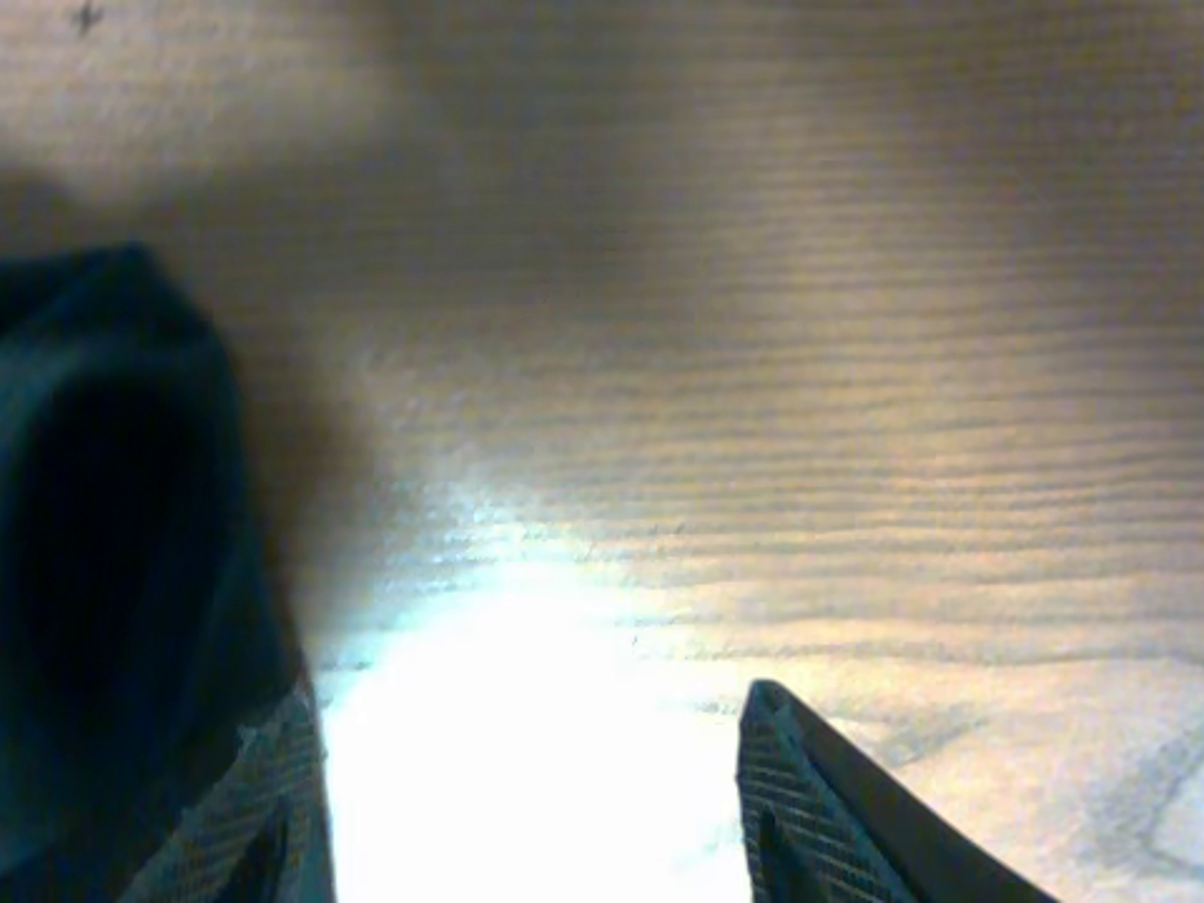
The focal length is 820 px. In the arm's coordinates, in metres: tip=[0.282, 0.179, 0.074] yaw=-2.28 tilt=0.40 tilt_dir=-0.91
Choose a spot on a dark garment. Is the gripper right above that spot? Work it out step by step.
Dark garment: at (13, 653)
Spot straight below the gripper: (495, 593)
Error right in the image ~ -0.102 m
Error up in the image ~ -0.011 m
Image right, in the arm's axes = (cos(yaw), sin(yaw)) = (cos(-2.28), sin(-2.28)) = (-0.651, -0.759)
Image up, in the arm's axes = (-sin(yaw), cos(yaw)) = (0.759, -0.651)
Move = error right * image right + error up * image up = -0.102 * (-0.651, -0.759) + (-0.011) * (0.759, -0.651) = (0.058, 0.085) m
Target = tip + move = (0.282, 0.179) + (0.058, 0.085) = (0.340, 0.264) m
Length of the move = sqrt(0.058**2 + 0.085**2) = 0.103 m
Lined up (within 0.02 m)? 0.103 >= 0.02, so no
